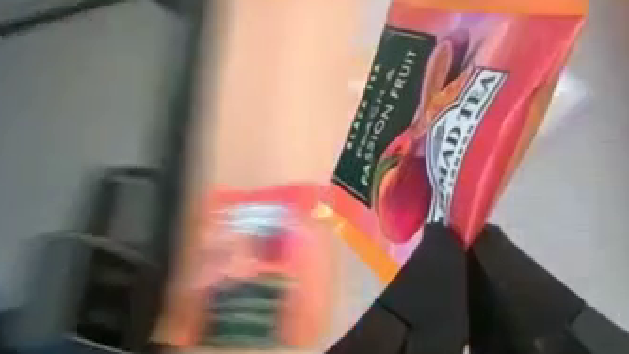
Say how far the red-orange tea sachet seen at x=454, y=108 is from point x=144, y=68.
They're about 1747 mm apart.
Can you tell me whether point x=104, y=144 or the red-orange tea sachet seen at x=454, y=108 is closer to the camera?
The red-orange tea sachet seen at x=454, y=108, I think.
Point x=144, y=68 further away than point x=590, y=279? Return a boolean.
true
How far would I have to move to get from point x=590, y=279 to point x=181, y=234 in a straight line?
Best guess: 191 mm.
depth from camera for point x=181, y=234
Somewhere near 311 mm.
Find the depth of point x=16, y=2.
The depth is 2199 mm.
